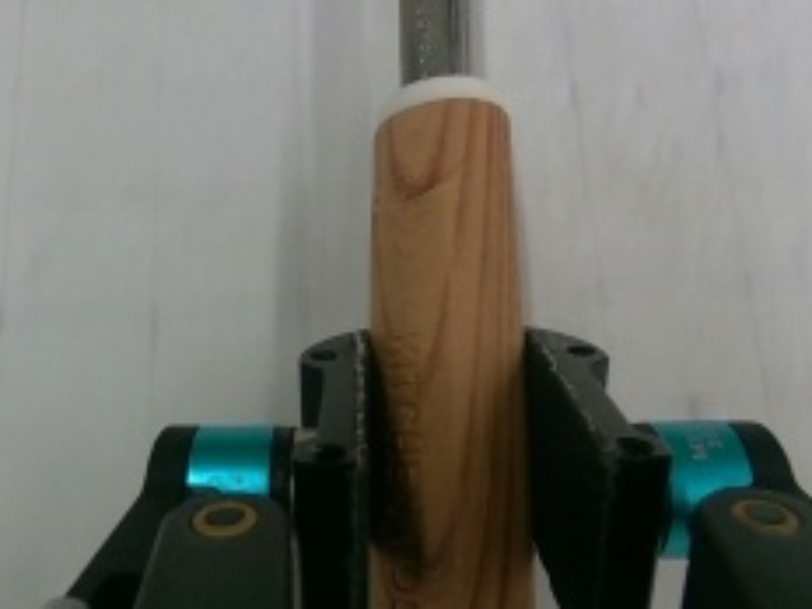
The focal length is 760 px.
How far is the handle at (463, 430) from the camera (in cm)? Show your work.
Physical size ≈ 1.5 cm
Edge pixels: (388, 433), (524, 429)
Size in pixels = √((524 - 388)² + (433 - 429)²) = 136 px
Distance = focal length × physical size / size in pixels = 760 × 1.5 / 136 = 8.4 cm
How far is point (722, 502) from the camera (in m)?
0.066
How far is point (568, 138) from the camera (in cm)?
12.7
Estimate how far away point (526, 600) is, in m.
0.082
